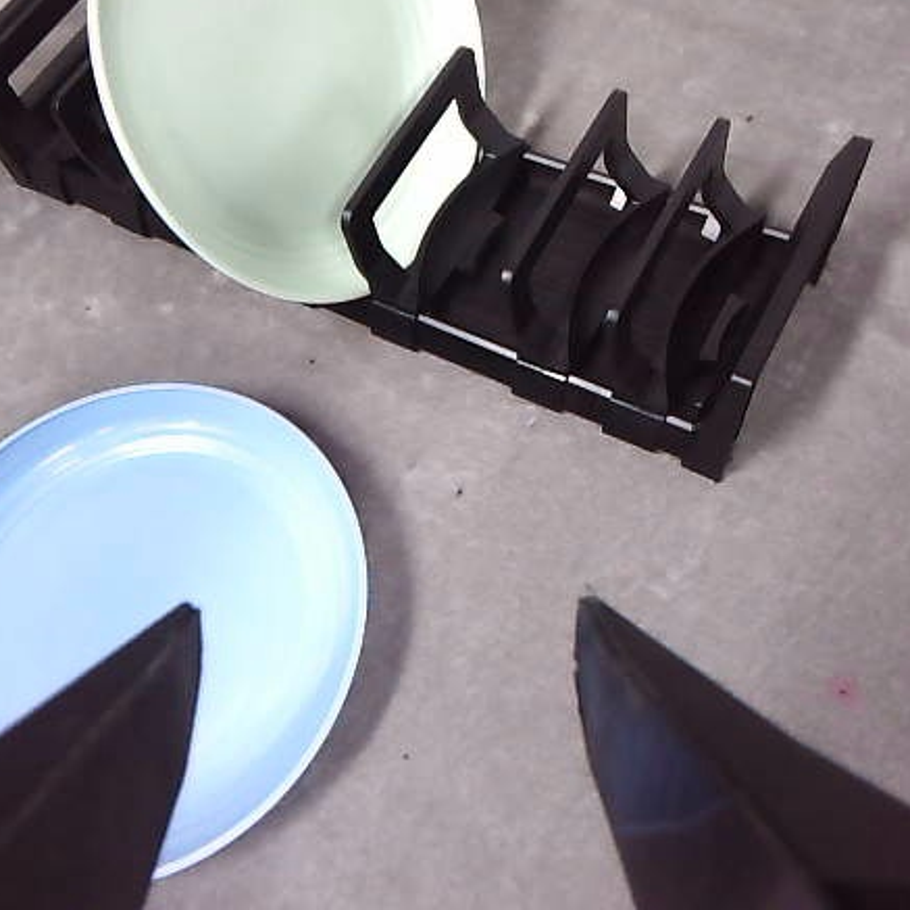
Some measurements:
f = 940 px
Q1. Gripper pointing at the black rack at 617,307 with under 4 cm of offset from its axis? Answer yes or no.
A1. No

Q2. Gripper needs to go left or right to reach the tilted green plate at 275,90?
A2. Left

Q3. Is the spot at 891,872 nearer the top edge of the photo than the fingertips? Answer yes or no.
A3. No

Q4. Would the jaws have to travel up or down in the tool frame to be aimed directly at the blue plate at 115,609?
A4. Down

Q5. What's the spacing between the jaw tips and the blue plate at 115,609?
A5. 294 mm

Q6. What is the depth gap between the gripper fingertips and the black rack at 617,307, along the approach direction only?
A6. 223 mm

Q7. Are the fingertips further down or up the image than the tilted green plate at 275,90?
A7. Down

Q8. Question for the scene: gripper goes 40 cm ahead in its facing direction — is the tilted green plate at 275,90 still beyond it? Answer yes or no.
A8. No

